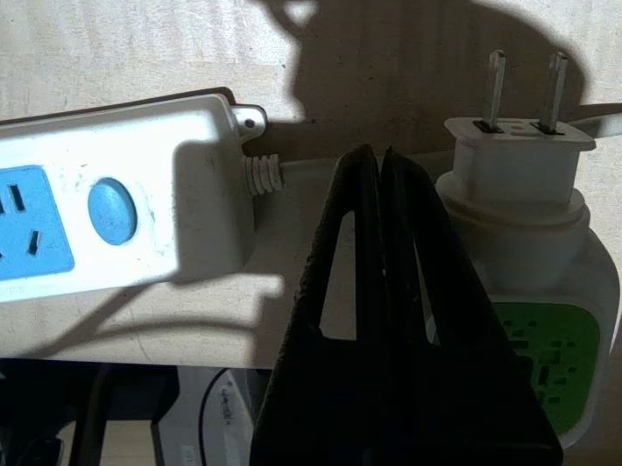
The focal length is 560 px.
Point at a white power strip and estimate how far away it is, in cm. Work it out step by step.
Pixel: (88, 201)
Edge pixels: (4, 125), (26, 298)
Span in the image = √((26 - 4)² + (298 - 125)²) = 174 px
True span ≈ 5.6 cm
Distance from the camera = focal length · true span / span in the image = 560 · 5.6 / 174 = 18.0 cm
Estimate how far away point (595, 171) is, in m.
0.197
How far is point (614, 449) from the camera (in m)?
1.184
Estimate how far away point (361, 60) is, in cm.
18.4
